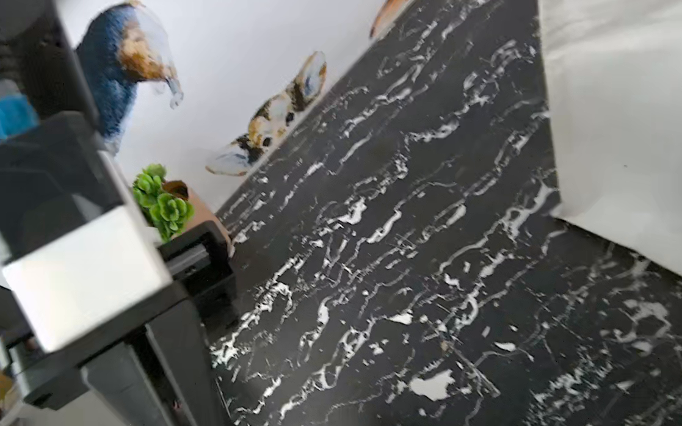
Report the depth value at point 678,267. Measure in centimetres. The estimated depth of point 678,267 from the camera is 38.5 centimeters.
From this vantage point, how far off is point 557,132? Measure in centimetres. The scene depth at point 557,132 is 36.9 centimeters.
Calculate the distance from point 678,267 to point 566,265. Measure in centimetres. The 3D distance between point 678,267 and point 566,265 comes to 7.4 centimeters.
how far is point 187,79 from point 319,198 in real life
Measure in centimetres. Point 319,198 and point 187,79 sit about 30.0 centimeters from each other.
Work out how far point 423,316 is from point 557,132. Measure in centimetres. The vector from point 423,316 to point 557,132 has a length of 20.3 centimeters.
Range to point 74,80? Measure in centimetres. The camera is separated from point 74,80 by 14.1 centimeters.
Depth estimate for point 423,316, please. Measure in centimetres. The depth of point 423,316 is 46.8 centimeters.
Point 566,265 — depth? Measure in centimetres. From where the picture was taken, point 566,265 is about 44.0 centimeters away.
